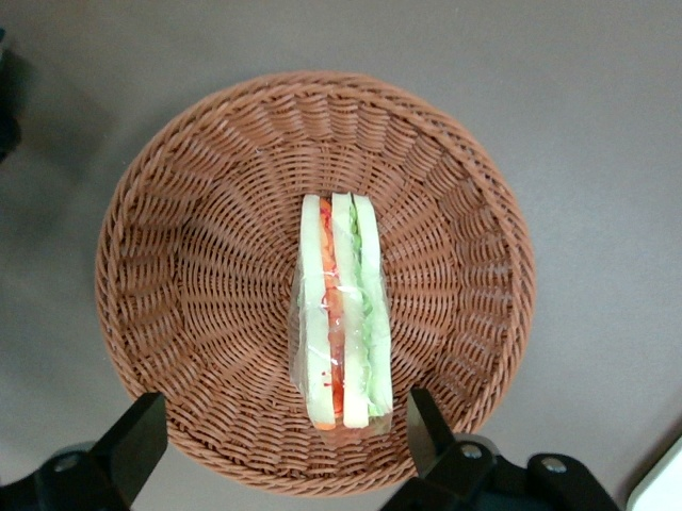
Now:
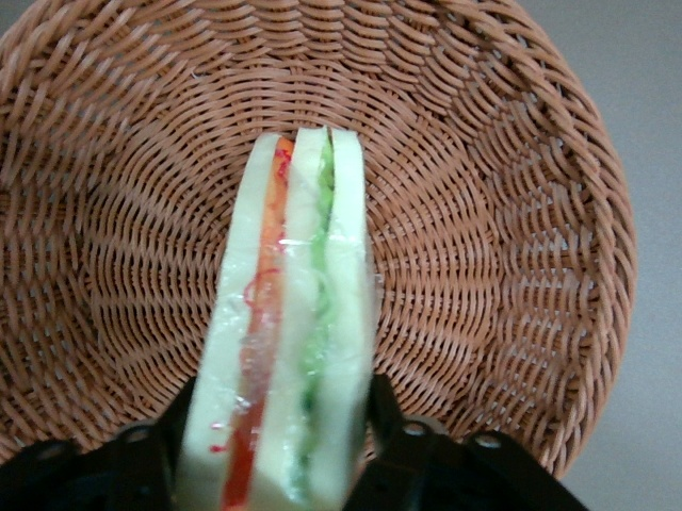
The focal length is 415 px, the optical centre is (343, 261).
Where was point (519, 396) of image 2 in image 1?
[466, 367]
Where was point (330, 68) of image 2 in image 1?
[348, 148]
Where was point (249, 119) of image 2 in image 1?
[293, 182]
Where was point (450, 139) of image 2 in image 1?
[426, 197]
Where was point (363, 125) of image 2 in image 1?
[369, 186]
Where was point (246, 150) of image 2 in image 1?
[292, 202]
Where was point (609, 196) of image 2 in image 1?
[518, 244]
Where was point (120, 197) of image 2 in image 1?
[205, 229]
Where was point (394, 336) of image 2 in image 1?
hidden
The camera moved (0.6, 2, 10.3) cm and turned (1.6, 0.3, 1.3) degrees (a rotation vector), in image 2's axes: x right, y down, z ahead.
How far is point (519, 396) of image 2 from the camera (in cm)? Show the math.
Match in image 1: (466, 367)
Lens distortion: small
Without the rotation = (466, 367) rotated by (-1.6, -0.3, -1.3) degrees = (467, 376)
Parallax in x = 467 - 519 = -52 px
Pixels from centre = 467 - 343 = 124 px
Depth = (focal length · move right - pixels from centre · move ahead) / parallax = (415 · 0.6 - 124 · 10.3) / (-52) = (249 - 1277.2) / (-52) = -1028.2 / (-52) = 19.8 cm
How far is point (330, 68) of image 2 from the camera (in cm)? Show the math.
Match in image 1: (348, 148)
Lens distortion: small
Without the rotation = (348, 148) rotated by (-1.6, -0.3, -1.3) degrees = (343, 160)
Parallax in y = 160 - 68 = 92 px
Pixels from centre = 160 - 261 = -101 px
Depth = (focal length · move down - pixels from centre · move ahead) / parallax = (415 · 2 - (-101) · 10.3) / 92 = (830 - (-1040.3)) / 92 = 1870.3 / 92 = 20.3 cm
